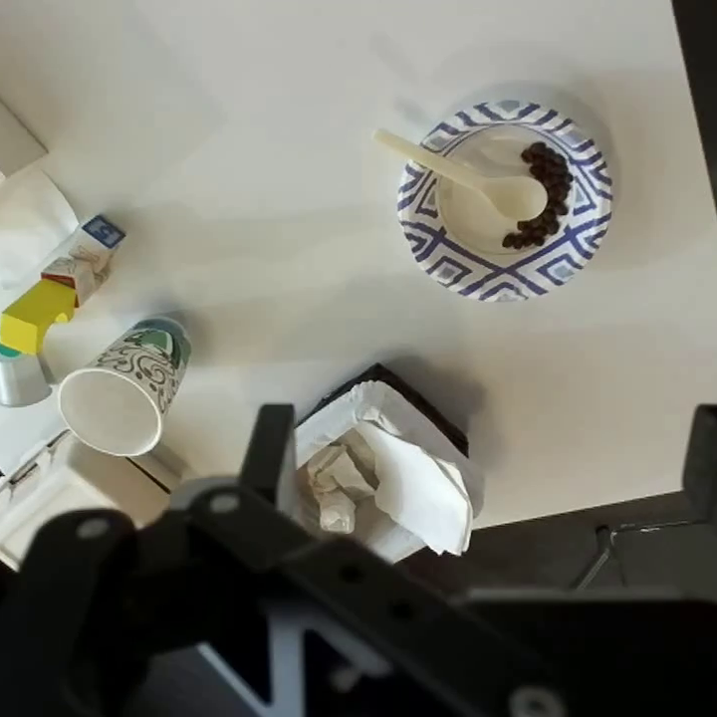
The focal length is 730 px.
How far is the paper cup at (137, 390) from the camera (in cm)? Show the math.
Real span ≈ 12.0 cm
Endpoints: (77, 437), (190, 350)
Span in pixels = √((190 - 77)² + (437 - 350)²) = 143 px
Distance from the camera = focal length · real span / span in pixels = 730 · 12.0 / 143 = 61.3 cm
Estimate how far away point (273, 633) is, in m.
0.097
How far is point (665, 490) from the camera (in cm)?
68.0
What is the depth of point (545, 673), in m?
0.073
